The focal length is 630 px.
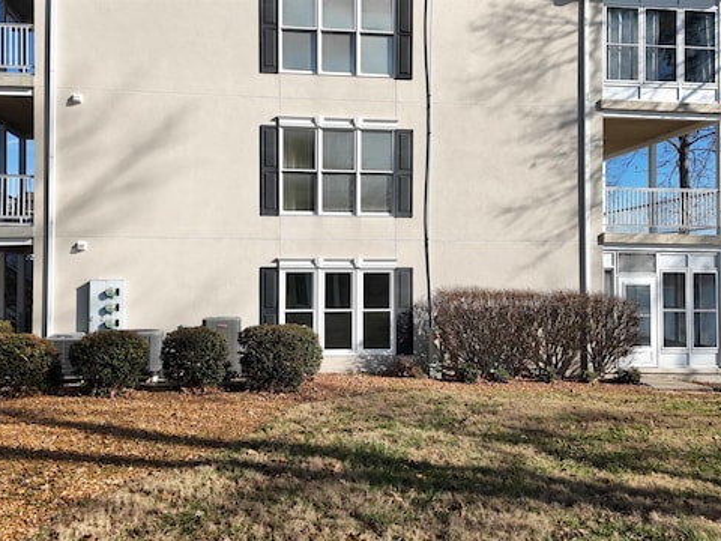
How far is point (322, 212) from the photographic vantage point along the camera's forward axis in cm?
1185

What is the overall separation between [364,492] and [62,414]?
4.27 meters

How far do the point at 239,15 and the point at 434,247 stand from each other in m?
5.69

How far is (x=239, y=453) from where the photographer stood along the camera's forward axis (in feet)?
19.8

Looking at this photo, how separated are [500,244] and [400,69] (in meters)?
3.92

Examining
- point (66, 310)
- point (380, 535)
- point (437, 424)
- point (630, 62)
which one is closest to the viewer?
point (380, 535)

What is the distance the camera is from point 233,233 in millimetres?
11548

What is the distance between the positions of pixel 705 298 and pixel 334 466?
419 inches

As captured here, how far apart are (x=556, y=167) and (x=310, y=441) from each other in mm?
8490

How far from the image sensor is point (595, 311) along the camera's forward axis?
11.6 metres

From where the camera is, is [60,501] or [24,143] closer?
[60,501]

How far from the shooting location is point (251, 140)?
1164 cm

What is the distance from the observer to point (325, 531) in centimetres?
434

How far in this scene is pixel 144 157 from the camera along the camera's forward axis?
11315 millimetres

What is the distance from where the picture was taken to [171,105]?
11412mm

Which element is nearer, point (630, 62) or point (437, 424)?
point (437, 424)

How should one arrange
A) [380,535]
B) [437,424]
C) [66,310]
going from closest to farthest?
[380,535] < [437,424] < [66,310]

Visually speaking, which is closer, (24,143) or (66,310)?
(66,310)

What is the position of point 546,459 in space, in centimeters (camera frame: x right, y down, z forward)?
(183, 186, 622)

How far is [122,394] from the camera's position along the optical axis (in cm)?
876

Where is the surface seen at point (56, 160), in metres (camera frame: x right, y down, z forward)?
(-5.42, -1.97, 11.03)

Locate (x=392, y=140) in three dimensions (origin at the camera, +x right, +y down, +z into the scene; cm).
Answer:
(62, -251, 1210)

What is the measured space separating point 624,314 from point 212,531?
9.45 meters
